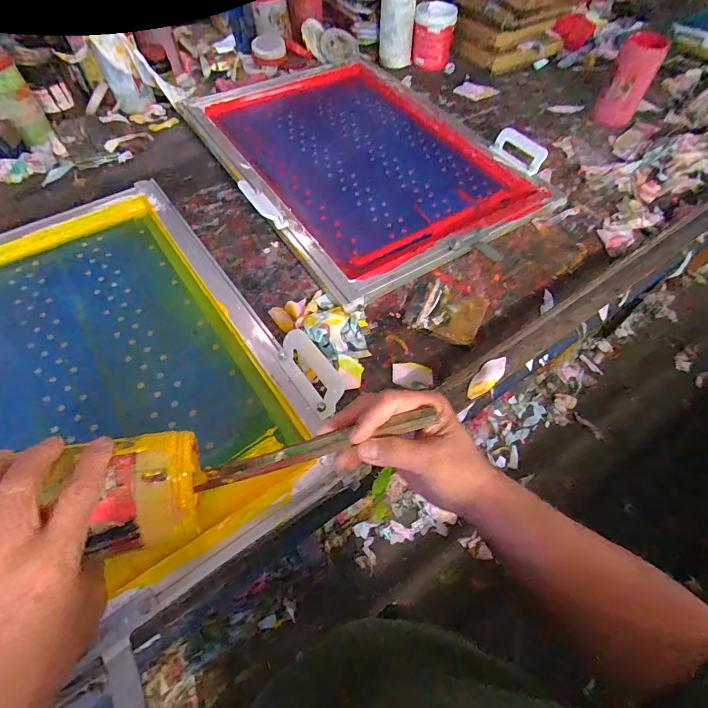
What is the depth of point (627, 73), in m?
0.883
